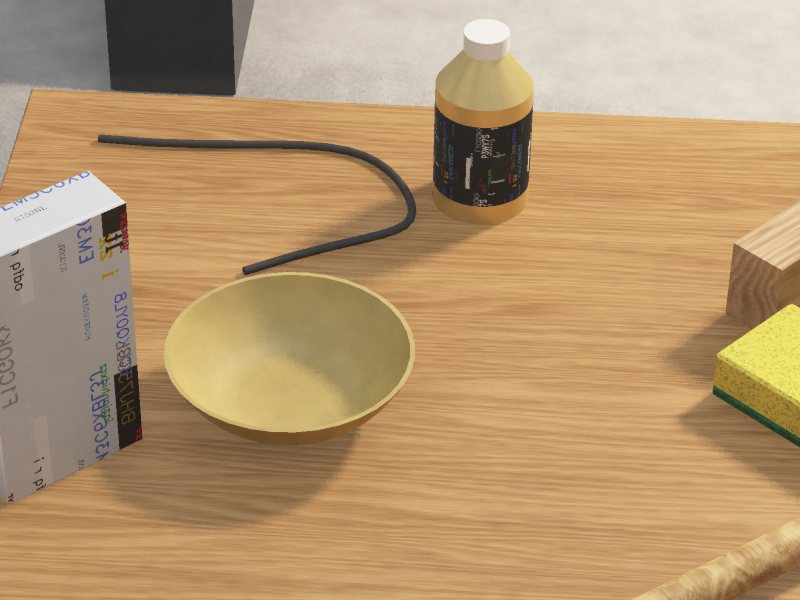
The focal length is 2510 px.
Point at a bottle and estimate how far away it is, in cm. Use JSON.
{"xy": [482, 129], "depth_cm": 163.5}
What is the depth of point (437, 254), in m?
1.657
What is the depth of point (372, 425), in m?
1.523
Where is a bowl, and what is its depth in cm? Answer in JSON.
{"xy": [289, 356], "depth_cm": 156.6}
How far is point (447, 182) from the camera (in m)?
1.674
